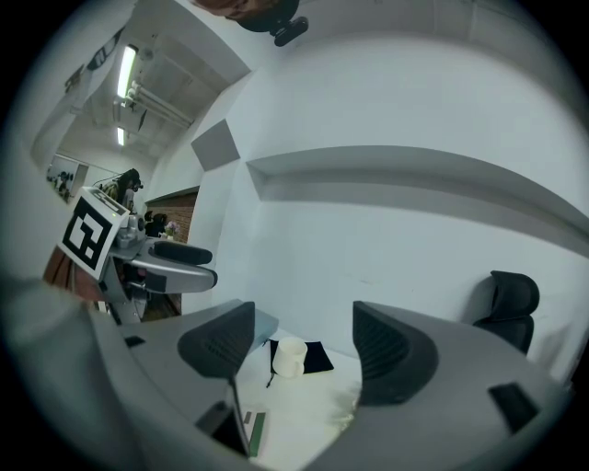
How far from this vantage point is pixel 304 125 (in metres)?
0.485

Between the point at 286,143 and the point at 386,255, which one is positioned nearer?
the point at 386,255

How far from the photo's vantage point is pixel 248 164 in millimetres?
635

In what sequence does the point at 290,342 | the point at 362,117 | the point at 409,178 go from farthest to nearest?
the point at 409,178, the point at 362,117, the point at 290,342

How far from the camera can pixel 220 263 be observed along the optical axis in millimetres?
578

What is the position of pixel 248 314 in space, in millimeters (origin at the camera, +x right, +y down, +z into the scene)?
(-33, 54, 82)

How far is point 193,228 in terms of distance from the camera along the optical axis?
2.366ft

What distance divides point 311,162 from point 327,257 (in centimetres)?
39.8

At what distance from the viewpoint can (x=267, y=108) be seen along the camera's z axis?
2.064 ft

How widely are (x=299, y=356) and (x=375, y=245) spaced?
16.95 inches

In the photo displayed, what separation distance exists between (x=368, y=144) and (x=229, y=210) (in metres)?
0.606

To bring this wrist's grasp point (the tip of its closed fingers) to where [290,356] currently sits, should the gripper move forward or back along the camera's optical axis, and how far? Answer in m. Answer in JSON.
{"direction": "forward", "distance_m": 0.181}

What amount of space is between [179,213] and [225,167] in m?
1.316

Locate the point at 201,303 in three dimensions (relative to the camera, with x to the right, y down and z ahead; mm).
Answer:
(-501, 358, 587)

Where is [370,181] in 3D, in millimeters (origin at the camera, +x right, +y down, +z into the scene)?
(290, -210, 500)

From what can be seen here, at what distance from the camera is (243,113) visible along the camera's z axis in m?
0.537

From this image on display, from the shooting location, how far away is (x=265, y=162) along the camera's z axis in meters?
0.597

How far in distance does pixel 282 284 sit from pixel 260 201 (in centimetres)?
45.3

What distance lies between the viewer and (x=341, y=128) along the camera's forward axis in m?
0.409

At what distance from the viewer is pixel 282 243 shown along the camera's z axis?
0.644 meters

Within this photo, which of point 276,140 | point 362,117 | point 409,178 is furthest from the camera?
point 276,140

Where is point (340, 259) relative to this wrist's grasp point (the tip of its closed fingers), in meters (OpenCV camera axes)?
(0.169, 0.047, 0.411)

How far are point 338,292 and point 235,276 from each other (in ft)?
1.638

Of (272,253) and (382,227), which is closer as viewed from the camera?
(382,227)

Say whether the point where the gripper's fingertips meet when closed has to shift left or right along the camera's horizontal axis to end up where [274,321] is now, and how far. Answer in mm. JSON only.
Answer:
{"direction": "left", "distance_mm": 86}

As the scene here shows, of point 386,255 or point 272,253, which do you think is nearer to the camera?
point 386,255

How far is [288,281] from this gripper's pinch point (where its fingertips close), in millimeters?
518
